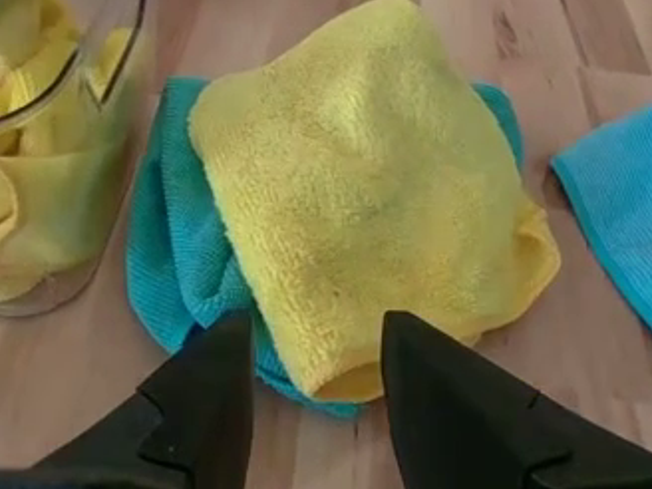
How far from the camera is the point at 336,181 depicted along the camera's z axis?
225 mm

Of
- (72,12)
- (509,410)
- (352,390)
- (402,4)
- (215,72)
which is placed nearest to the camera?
(509,410)

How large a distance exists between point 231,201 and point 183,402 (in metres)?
0.155

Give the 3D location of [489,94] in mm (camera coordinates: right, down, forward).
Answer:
(81, -75, 327)

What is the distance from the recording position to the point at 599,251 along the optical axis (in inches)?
11.55

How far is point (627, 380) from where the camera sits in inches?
10.17

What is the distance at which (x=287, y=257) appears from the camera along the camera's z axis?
205 millimetres

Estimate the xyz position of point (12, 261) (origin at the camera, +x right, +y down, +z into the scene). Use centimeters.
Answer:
(-11.3, 0.6, 22.2)

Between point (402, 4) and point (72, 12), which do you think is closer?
point (72, 12)

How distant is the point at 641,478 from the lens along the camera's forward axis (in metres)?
0.053

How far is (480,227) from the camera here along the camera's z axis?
0.847 feet

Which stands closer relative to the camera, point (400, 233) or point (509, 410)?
point (509, 410)

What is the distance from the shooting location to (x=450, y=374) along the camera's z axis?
0.266 feet

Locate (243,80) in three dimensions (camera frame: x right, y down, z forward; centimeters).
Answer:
(-3.3, -6.5, 25.3)

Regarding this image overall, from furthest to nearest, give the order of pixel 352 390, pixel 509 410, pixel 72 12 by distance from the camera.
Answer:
pixel 72 12 > pixel 352 390 > pixel 509 410

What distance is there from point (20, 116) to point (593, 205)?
0.245 metres

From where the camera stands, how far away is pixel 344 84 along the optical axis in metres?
0.244

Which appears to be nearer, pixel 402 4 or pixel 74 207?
pixel 74 207

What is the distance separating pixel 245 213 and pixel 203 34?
0.631ft

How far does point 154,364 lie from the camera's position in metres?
0.236

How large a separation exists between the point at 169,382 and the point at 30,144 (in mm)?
151

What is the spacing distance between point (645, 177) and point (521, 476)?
28.3cm

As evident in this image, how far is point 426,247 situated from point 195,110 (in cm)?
10.6
